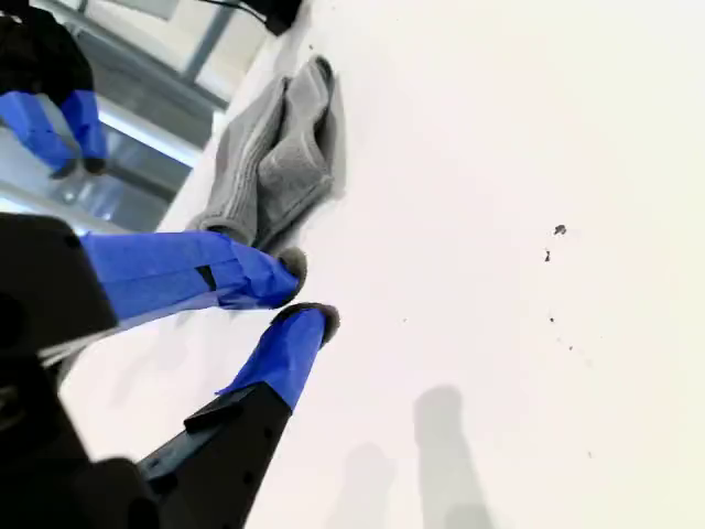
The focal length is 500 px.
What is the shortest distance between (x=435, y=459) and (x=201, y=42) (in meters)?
3.092

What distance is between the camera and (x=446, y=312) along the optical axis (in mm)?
184

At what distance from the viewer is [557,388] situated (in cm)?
13.7

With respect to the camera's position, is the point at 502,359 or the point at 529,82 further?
the point at 529,82

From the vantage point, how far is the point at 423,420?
0.564 feet

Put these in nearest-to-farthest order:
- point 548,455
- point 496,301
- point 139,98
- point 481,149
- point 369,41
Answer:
1. point 548,455
2. point 496,301
3. point 481,149
4. point 369,41
5. point 139,98

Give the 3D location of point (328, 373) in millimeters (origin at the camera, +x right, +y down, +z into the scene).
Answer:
(-13, 50, 230)

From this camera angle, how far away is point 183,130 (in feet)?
10.167

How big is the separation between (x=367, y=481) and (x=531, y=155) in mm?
133

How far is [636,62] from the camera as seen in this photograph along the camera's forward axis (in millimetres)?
163

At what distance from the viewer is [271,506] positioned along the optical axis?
220 mm

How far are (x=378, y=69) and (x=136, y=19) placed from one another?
2.892 meters

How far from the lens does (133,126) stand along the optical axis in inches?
114.15

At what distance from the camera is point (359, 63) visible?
14.67 inches

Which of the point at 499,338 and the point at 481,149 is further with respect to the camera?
the point at 481,149

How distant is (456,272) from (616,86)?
0.082m

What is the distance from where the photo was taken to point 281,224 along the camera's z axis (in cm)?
33.7

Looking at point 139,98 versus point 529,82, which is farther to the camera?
point 139,98

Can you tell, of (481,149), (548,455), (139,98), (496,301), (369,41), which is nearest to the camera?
(548,455)

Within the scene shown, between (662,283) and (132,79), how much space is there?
328.9 centimetres

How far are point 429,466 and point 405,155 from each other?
6.14 inches

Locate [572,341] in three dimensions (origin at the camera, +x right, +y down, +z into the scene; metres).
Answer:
(0.060, 0.021, 0.139)

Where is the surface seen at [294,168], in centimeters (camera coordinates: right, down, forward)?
(-4.0, -6.2, 32.2)
